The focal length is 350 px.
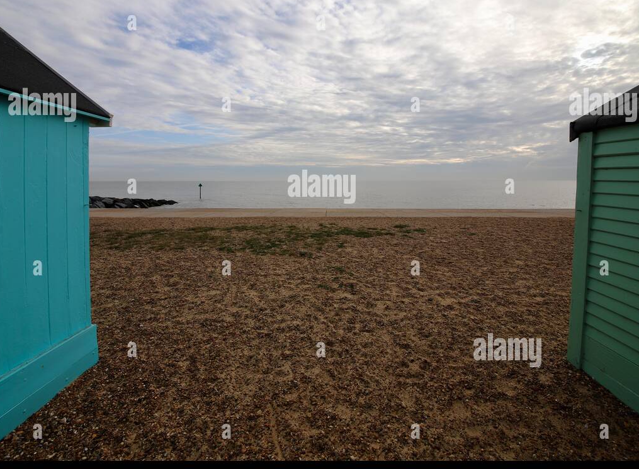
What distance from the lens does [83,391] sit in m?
3.93

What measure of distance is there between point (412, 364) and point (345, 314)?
1.81 meters

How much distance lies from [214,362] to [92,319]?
269cm

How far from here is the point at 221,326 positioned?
18.5ft

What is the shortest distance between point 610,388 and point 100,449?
5.15 meters

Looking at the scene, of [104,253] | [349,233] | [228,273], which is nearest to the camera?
[228,273]

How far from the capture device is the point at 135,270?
8.76 meters

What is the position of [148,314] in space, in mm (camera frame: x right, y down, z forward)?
(-2946, 1365, 6083)

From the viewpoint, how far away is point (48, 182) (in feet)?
11.8

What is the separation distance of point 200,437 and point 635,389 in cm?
431

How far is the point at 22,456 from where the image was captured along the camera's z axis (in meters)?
2.97

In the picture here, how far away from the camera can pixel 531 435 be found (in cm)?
328

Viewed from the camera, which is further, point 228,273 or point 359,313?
point 228,273

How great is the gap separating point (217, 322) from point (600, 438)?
494cm

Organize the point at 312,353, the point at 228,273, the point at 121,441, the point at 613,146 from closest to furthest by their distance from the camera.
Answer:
the point at 121,441
the point at 613,146
the point at 312,353
the point at 228,273

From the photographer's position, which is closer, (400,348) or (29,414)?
(29,414)

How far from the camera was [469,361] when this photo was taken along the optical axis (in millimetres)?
4625

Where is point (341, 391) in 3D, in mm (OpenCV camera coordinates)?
(243, 1747, 3998)

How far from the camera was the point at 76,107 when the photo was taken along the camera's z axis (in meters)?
3.77

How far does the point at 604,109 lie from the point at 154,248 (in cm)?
1135

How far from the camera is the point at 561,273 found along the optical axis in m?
8.48

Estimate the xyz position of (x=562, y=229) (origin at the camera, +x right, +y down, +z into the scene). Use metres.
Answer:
(10.06, -0.25, 14.40)

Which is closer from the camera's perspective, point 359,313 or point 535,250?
point 359,313
